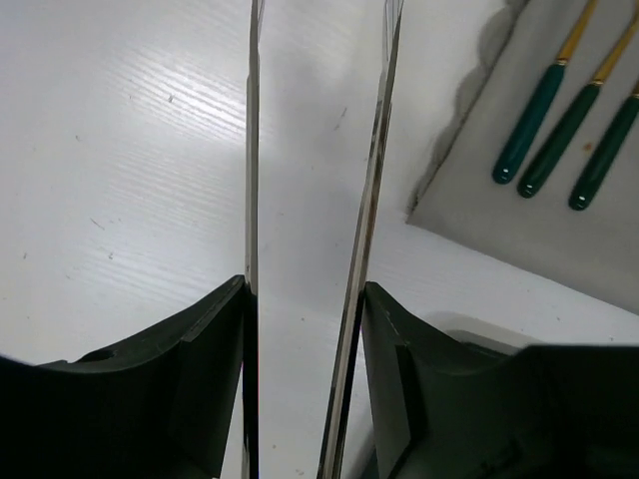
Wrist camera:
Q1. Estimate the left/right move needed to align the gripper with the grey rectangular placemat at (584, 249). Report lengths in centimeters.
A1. right by 20.8

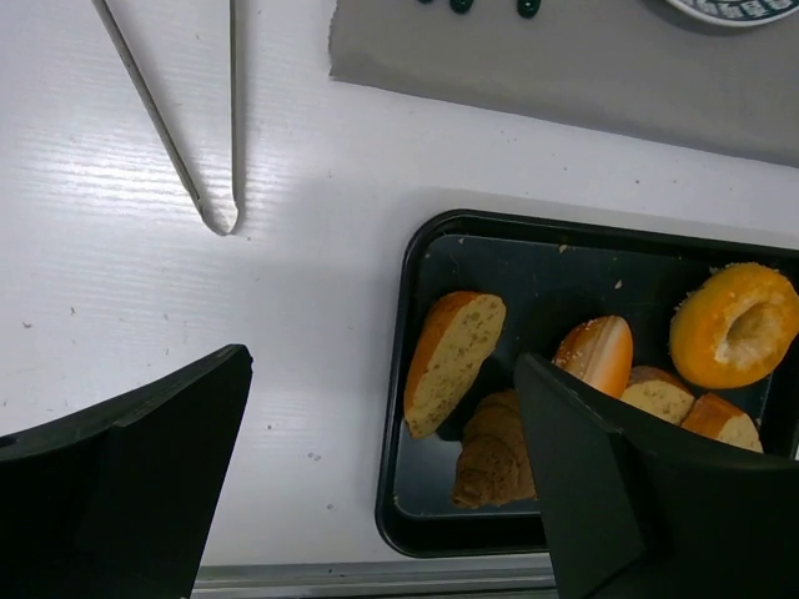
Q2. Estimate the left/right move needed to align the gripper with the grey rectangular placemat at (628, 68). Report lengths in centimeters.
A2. right by 15.3

